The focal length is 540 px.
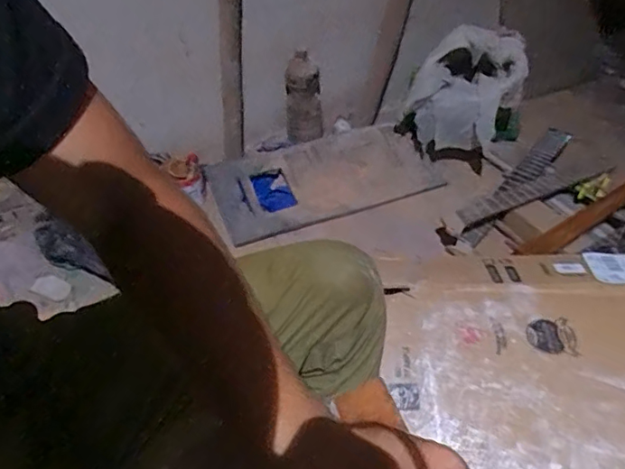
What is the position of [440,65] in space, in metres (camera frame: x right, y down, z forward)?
(0.331, -0.439, 1.389)

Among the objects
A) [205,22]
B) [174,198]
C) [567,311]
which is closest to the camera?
[174,198]

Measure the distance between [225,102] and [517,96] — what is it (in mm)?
757

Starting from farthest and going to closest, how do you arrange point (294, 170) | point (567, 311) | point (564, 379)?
point (294, 170)
point (567, 311)
point (564, 379)

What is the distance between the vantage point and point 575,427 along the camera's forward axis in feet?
1.934

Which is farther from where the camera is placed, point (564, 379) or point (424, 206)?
point (424, 206)

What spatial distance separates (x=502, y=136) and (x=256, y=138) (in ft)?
2.332

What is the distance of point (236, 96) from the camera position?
1.416 metres

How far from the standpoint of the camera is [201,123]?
1456mm

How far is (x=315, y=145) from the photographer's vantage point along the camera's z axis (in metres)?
1.518

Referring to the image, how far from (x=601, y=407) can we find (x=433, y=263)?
0.920 feet

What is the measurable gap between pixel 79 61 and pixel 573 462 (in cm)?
59.4

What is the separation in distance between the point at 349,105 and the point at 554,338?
107.0cm

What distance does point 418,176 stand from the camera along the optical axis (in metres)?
1.459

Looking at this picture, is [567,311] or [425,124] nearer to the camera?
[567,311]

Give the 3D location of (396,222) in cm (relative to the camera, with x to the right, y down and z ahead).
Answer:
(21.1, -3.1, 134.0)

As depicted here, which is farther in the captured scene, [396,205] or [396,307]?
[396,205]

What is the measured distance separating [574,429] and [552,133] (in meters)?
1.083

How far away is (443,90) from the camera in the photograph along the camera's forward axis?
1.364 metres

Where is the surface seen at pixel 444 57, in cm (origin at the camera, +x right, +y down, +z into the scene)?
(34.9, -46.8, 141.4)

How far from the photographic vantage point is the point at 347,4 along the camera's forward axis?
5.026ft

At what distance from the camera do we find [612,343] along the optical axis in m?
0.662

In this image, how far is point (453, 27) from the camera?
138.2 cm
